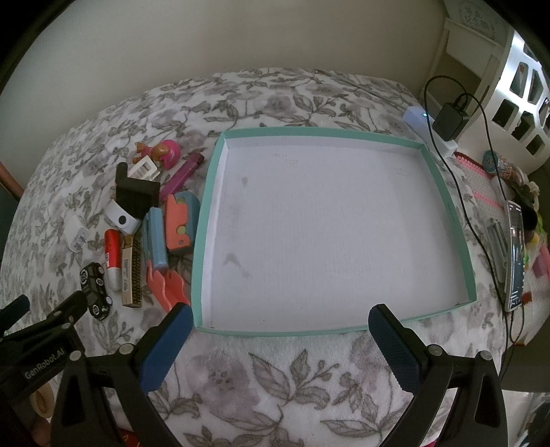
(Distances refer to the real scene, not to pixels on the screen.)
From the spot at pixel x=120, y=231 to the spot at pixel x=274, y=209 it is 20.1 centimetres.
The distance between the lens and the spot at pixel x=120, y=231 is 21.7 centimetres.
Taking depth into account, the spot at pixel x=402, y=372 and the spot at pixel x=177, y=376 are 19.1 centimetres apart.
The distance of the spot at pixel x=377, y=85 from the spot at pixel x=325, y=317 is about 50.6 centimetres.
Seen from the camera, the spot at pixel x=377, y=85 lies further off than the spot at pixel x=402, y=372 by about 29.1 centimetres.
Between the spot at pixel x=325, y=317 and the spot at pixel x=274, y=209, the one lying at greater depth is the spot at pixel x=274, y=209.
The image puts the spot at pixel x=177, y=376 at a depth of 15.7 centimetres.
